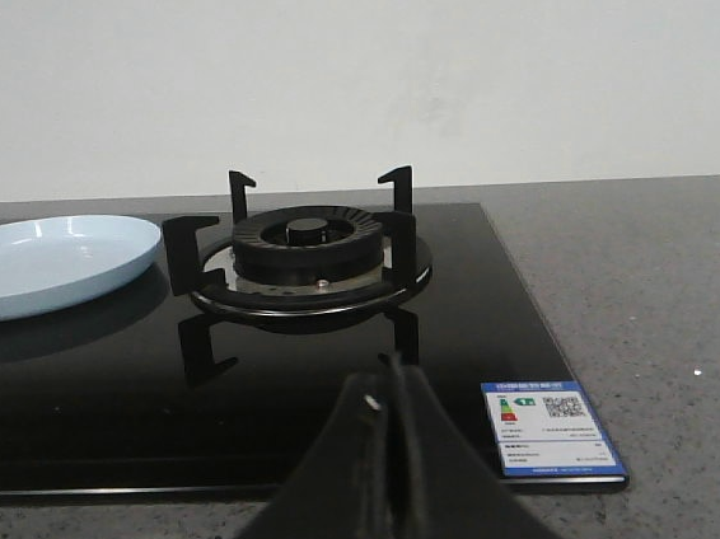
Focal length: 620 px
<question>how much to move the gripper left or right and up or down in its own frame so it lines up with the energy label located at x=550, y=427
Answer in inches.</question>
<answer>Right 2.8 in, down 3.7 in</answer>
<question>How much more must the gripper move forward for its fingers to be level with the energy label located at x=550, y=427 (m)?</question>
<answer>0.124 m</answer>
